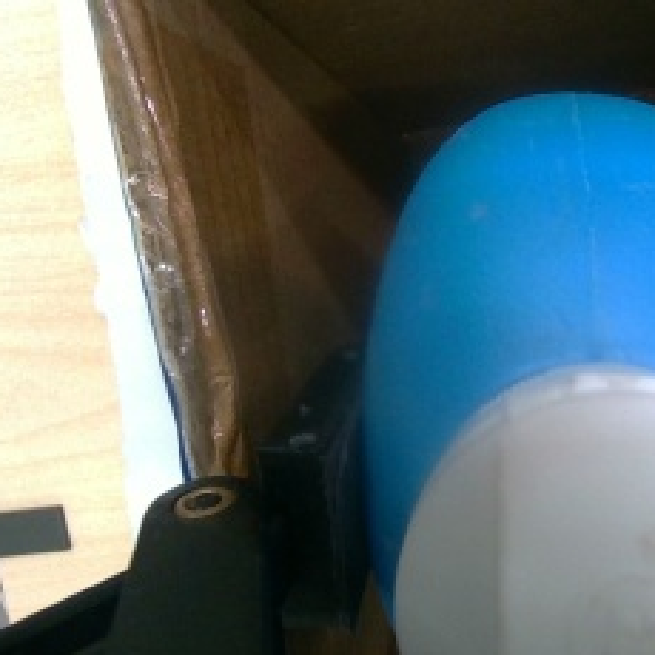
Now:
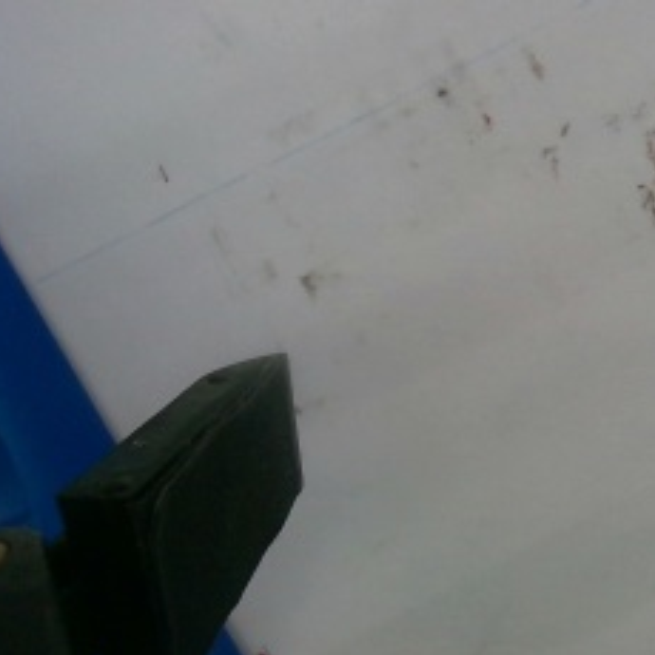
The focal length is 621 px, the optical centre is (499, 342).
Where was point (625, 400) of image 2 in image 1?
out of view
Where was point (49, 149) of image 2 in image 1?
out of view
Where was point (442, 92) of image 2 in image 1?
out of view
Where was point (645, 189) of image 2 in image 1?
out of view
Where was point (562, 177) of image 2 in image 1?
out of view
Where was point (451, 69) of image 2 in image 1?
out of view
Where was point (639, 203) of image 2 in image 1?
out of view
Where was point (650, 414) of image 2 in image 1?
out of view
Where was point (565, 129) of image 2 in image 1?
out of view
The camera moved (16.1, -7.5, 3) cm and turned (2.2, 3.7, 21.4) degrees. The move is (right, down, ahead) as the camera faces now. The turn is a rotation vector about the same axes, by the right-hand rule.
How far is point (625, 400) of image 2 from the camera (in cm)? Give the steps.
Same point in image 1: out of view, so can't triangulate
Depth by eye ≈ 21.5 cm
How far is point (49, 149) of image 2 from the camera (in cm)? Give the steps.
Same point in image 1: out of view, so can't triangulate
Depth by eye ≈ 19.8 cm
